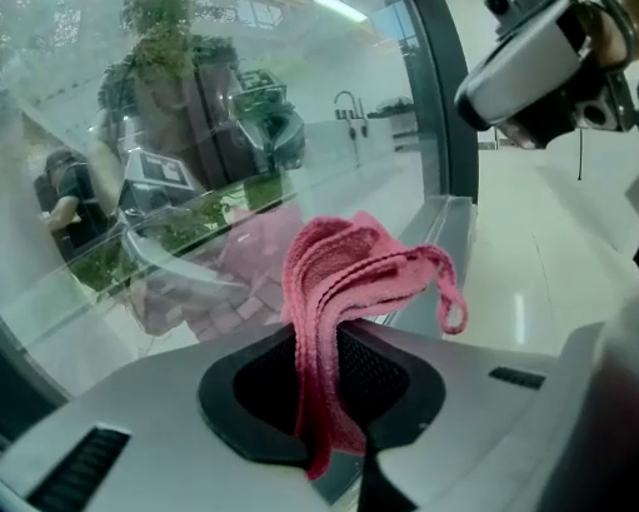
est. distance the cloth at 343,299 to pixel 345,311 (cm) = 0.6
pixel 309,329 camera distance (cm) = 8.8
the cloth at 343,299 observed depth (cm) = 9.8
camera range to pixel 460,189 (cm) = 49.6
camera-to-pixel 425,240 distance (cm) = 39.2
